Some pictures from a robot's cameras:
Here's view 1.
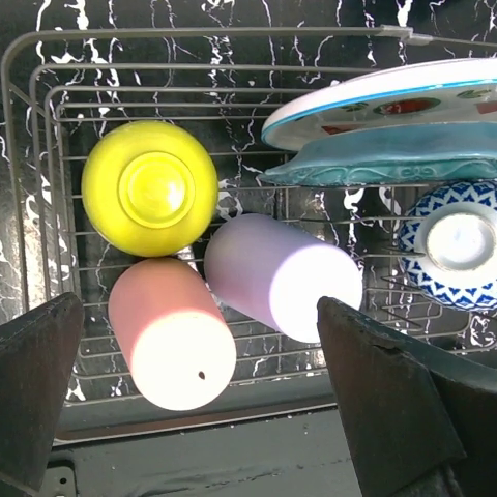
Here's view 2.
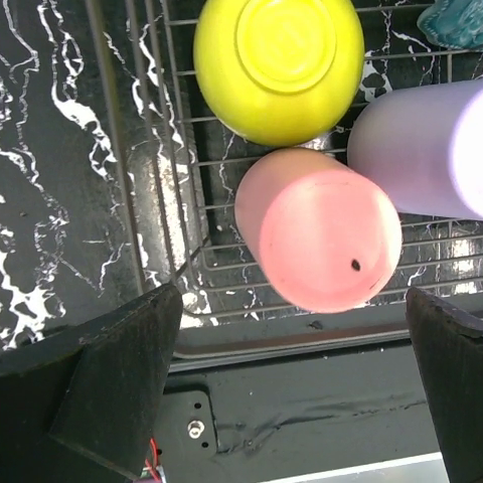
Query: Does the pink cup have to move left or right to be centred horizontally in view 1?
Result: right
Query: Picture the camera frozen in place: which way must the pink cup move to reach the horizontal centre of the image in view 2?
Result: left
